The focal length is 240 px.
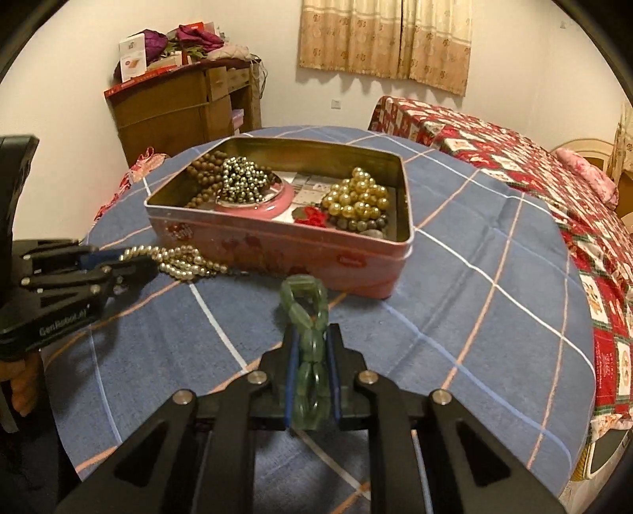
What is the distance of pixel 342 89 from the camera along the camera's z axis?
5.479ft

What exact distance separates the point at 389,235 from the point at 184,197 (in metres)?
0.190

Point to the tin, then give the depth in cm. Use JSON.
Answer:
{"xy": [277, 249], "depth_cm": 14.6}

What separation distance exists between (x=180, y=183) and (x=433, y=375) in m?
0.249

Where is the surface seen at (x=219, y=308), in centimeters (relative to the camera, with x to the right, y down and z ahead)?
(-5.8, 2.5, 14.9)

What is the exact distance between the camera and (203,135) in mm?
944

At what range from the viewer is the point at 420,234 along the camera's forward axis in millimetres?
203

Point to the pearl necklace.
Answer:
(186, 265)

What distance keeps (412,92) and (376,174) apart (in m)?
2.185

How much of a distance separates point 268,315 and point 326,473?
9.8cm

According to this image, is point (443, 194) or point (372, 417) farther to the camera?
point (443, 194)

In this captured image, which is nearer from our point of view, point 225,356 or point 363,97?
point 225,356

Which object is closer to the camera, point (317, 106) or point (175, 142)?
point (175, 142)

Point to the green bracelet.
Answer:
[305,305]

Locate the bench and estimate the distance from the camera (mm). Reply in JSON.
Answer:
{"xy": [475, 276], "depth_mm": 169}

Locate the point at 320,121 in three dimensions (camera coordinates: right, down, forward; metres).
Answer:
(0.106, -1.360, 1.928)

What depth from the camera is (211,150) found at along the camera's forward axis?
0.221m

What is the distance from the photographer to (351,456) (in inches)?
3.53

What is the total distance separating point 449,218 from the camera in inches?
8.75

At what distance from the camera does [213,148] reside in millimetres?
225

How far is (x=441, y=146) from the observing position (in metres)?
0.524
